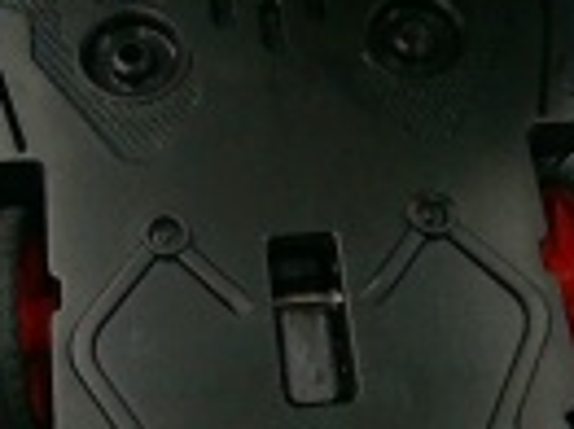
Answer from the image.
Estimate the camera's range to the black toy car at column 291, row 317.
1) 8 cm 2) 4 cm
1)
I'd like the distance from the camera to the spot at column 168, row 291.
1) 5 cm 2) 7 cm 3) 11 cm
2)
What distance separates the spot at column 216, row 203 from the camera?
1) 8 cm 2) 4 cm 3) 2 cm 4) 16 cm
1)
Find the distance between the spot at column 295, row 24 and the camera.
1) 12 cm 2) 8 cm
2)
From where this photo was taken, how far away is the spot at column 536, row 330?
1) 16 cm 2) 35 cm 3) 8 cm
3)
